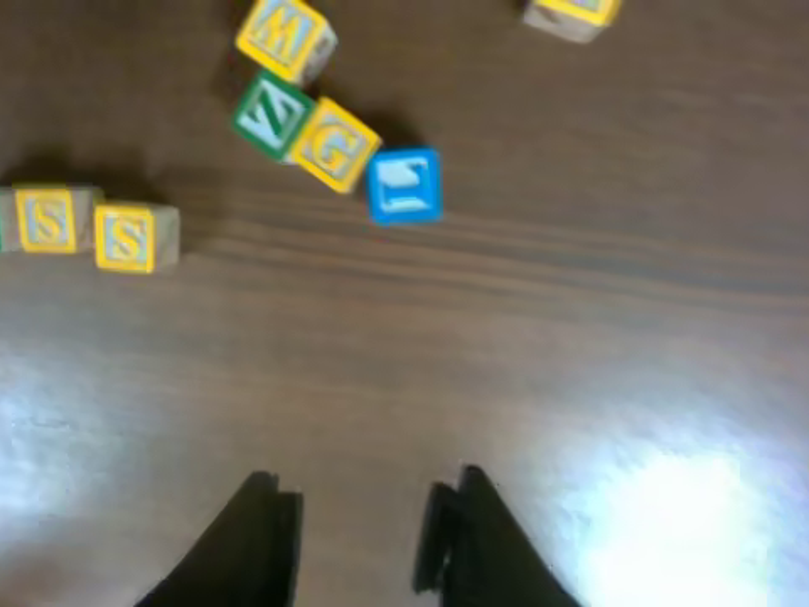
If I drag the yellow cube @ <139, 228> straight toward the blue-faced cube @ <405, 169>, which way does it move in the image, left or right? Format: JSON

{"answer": "right"}

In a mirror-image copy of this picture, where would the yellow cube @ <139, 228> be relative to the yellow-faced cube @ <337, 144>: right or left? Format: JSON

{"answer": "right"}

